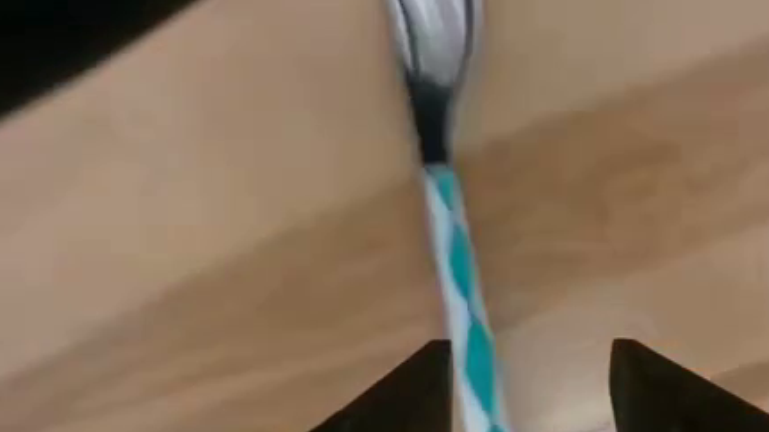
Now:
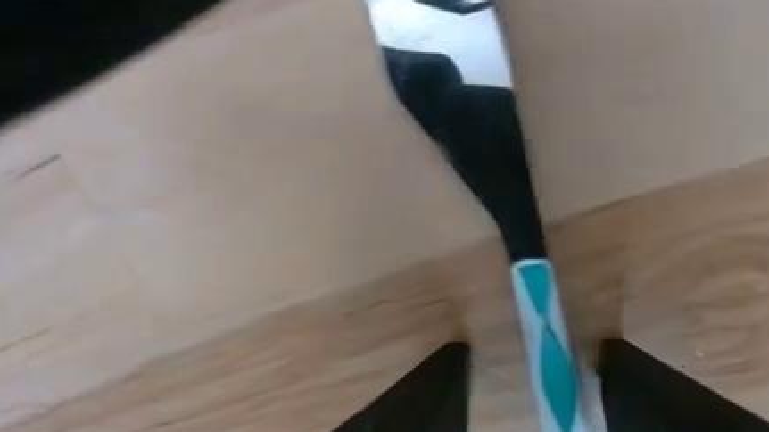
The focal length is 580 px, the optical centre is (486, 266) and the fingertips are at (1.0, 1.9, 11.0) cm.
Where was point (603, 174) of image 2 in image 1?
[537, 88]
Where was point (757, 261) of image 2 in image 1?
[652, 160]
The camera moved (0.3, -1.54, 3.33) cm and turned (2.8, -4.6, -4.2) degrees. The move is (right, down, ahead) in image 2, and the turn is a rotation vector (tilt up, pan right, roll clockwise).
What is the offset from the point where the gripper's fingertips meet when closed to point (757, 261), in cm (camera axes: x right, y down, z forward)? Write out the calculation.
Match in image 1: (652, 160)
Lens distortion: small
Without the rotation = (652, 160) rotated by (-2.8, 4.6, 4.2) degrees = (709, 201)
Shift in y = 201 - 261 = -60 px
Pixels from centre = 201 - 266 = -65 px
Depth = (focal length * move down - pixels from centre * move ahead) / shift = (580 * (-1.54) - (-65) * 3.33) / (-60) = (-893.2 - (-216.45)) / (-60) = -676.75 / (-60) = 11.3 cm
Right of the camera = (x - centre x) * depth / focal length = (757 - 486) * 11.3 / 580 = 5.3 cm
Down from the camera = (y - centre y) * depth / focal length = (261 - 266) * 11.3 / 580 = -0.1 cm
Offset = (right, down, depth) - fingertips = (5.3, -0.1, 11.3) - (1.0, 1.9, 11.0) = (4.3, -2.0, 0.3) cm
If I closed now, would that point be between the fingertips? maybe
